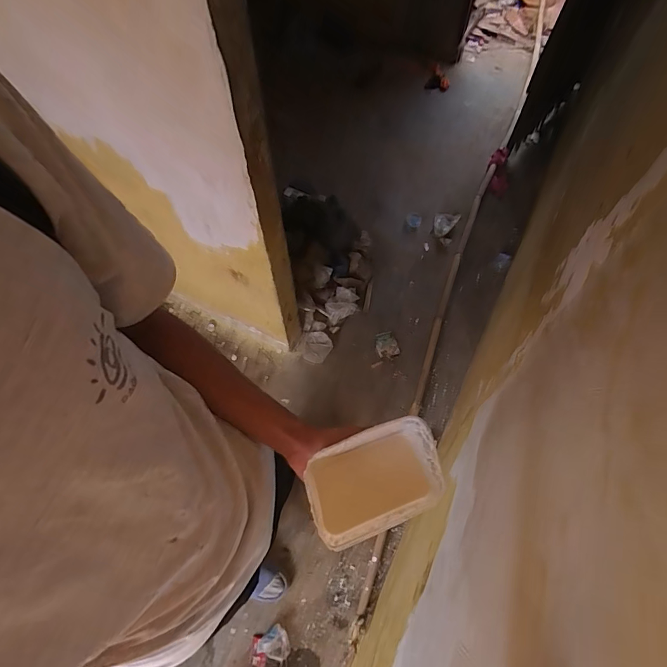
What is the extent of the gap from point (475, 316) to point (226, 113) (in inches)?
48.60

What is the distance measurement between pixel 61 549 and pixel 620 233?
2.551 feet

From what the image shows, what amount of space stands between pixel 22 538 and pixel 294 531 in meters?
1.201

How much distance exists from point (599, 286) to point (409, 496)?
102.7 centimetres

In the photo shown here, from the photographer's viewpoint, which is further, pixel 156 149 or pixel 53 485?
pixel 156 149

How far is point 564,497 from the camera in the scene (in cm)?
38.2

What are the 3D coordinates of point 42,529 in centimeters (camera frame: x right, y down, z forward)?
(-17.2, 11.9, 24.3)

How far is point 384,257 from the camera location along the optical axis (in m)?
1.894

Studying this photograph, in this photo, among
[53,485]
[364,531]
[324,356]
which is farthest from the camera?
[324,356]

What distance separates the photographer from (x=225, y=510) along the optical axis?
16.21 inches

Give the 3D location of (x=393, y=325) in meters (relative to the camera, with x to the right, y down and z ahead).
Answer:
(0.272, -0.025, 1.656)

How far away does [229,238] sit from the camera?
114.3cm

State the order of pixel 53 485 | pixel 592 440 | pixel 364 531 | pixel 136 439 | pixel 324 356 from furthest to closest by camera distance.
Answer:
pixel 324 356
pixel 364 531
pixel 592 440
pixel 136 439
pixel 53 485

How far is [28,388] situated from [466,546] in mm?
649

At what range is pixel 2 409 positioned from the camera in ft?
0.691

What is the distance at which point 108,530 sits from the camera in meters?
0.296

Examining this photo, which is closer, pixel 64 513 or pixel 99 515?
pixel 64 513

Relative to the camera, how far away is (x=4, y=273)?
0.217 meters

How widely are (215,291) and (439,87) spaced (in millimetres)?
1721

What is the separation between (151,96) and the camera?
899 millimetres

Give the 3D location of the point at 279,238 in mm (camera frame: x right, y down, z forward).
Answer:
(-136, -249, 1110)

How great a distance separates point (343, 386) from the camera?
1.572 m
